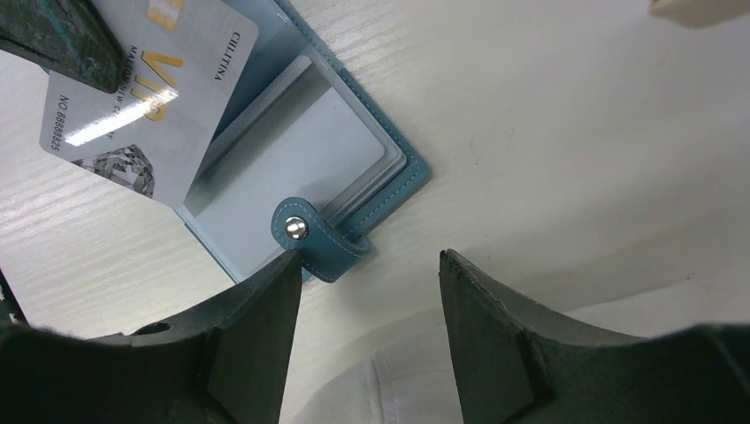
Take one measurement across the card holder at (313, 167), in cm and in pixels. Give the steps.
Real span ≈ 9.9 cm
Opposite edges: (184, 221), (352, 77)
Span in pixels = √((352 − 184)² + (221 − 77)²) = 221 px
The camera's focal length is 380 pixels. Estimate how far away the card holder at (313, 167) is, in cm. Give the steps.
Depth = focal length × real span / span in pixels = 380 × 9.9 / 221 = 17.0 cm
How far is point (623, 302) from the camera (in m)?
0.151
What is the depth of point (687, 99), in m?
0.147
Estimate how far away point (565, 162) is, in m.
0.156
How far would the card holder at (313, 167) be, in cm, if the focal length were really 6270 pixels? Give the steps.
Depth = focal length × real span / span in pixels = 6270 × 9.9 / 221 = 280.9 cm
